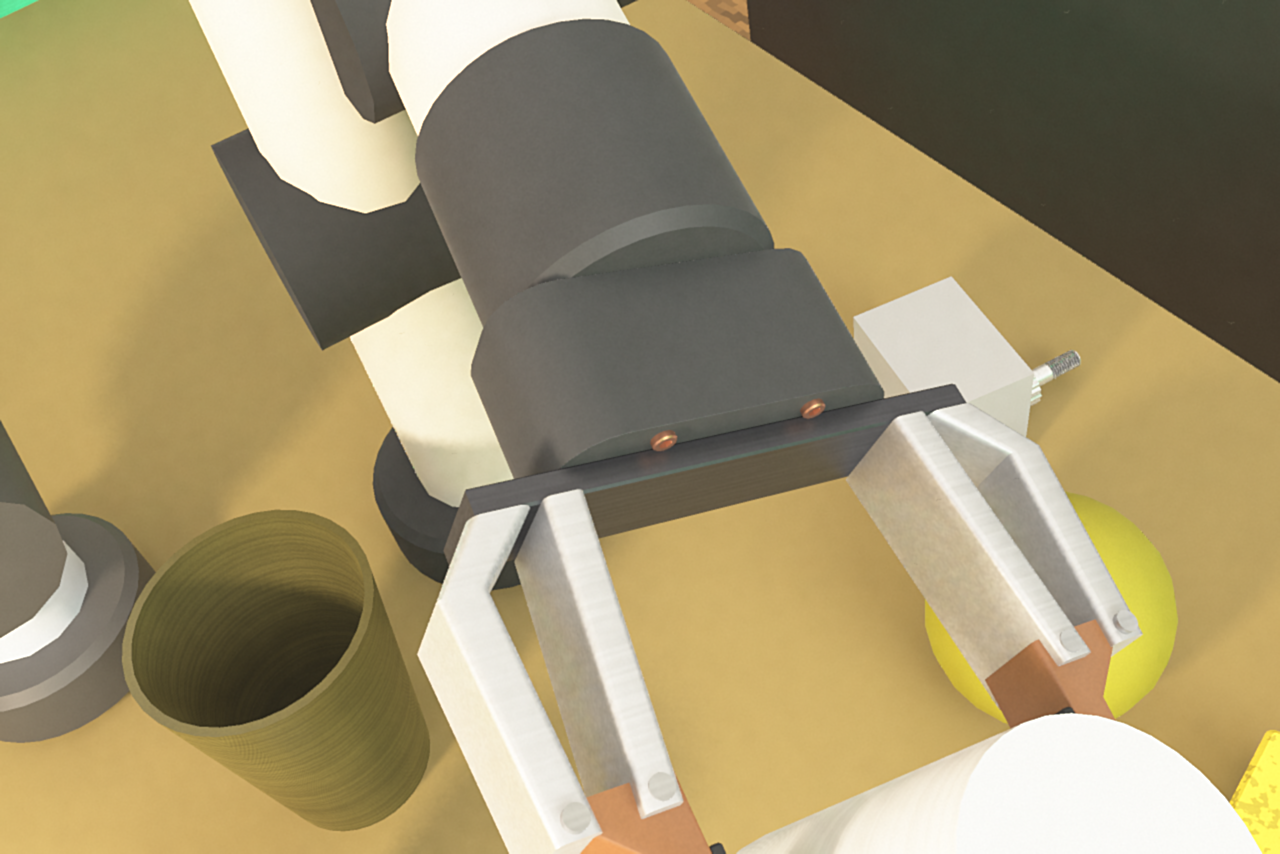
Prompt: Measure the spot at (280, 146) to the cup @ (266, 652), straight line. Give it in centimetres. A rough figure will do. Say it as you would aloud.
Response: Twenty centimetres.

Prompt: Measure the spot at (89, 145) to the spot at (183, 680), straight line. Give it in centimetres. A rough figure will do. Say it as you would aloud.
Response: Forty-six centimetres.

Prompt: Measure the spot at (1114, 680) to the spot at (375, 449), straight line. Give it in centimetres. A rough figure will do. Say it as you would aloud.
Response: Thirty-three centimetres.

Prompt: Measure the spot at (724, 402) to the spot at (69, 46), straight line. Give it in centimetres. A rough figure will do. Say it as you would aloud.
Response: Seventy-seven centimetres.

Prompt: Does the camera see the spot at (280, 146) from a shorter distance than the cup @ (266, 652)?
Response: Yes.

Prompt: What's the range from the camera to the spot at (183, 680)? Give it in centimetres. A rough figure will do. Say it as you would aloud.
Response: Forty-three centimetres.

